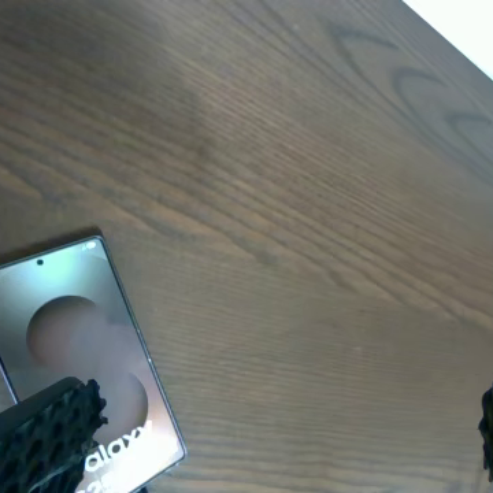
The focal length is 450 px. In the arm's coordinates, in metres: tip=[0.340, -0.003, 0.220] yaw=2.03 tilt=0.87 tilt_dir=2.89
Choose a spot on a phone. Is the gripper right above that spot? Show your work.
Phone: at (49, 301)
Where the gripper would land: (66, 347)
Offset right in the picture ~ -0.011 m
Offset up in the picture ~ 0.027 m
Picture right, in the arm's axes = (cos(yaw), sin(yaw)) = (cos(2.03), sin(2.03)) = (-0.443, 0.896)
Picture up, in the arm's axes = (-sin(yaw), cos(yaw)) = (-0.896, -0.443)
Move = offset right * picture right + offset up * picture up = -0.011 * (-0.443, 0.896) + 0.027 * (-0.896, -0.443) = (-0.019, -0.022) m
Target = tip + move = (0.340, -0.003) + (-0.019, -0.022) = (0.321, -0.025) m
Distance to move = sqrt((-0.019)**2 + (-0.022)**2) = 0.029 m
Lined up (within 0.02 m)? 0.029 >= 0.02, so no
